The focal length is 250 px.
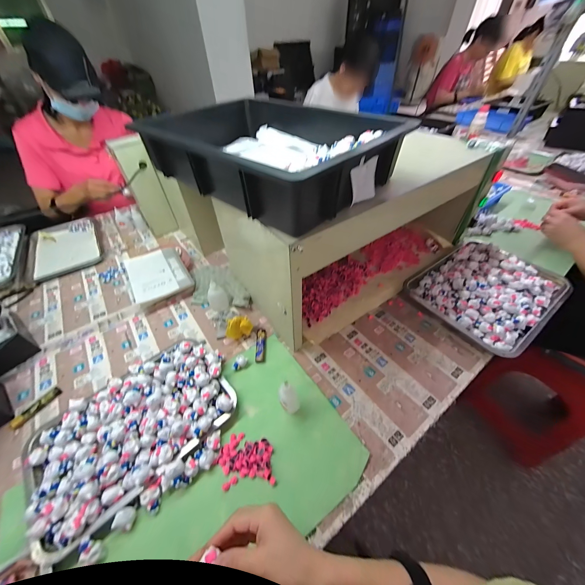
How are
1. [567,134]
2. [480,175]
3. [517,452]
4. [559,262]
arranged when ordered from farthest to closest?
1. [567,134]
2. [517,452]
3. [559,262]
4. [480,175]

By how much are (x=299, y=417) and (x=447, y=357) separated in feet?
1.10

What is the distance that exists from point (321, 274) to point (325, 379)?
0.28 metres

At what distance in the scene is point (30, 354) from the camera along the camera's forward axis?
22.12 inches

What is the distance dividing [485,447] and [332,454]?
102.3 centimetres

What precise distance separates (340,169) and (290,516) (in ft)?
1.55

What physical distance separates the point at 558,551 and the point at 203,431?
1320 millimetres

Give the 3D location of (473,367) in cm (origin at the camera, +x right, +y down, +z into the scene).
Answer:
(36.5, 15.2, 50.0)

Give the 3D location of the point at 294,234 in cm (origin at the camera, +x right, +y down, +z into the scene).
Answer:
(0.2, -8.0, 34.0)

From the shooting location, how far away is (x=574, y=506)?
91.3 centimetres

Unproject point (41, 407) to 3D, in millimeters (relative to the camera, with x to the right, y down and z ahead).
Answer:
(-485, 222, 479)

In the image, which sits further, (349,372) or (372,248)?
(372,248)

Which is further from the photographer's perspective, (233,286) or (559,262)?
(559,262)

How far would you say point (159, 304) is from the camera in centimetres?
65.7

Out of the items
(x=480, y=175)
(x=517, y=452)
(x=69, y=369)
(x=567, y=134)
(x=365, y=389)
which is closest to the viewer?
(x=365, y=389)

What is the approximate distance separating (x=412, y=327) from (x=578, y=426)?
2.695 feet

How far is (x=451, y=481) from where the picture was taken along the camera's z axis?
983mm

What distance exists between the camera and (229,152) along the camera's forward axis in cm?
58.2

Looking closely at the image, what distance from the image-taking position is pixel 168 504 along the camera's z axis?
371 millimetres

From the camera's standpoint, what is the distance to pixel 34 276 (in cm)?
74.2

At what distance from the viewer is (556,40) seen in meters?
1.20

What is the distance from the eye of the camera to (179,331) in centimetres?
59.4

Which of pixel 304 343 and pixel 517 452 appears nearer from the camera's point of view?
pixel 304 343
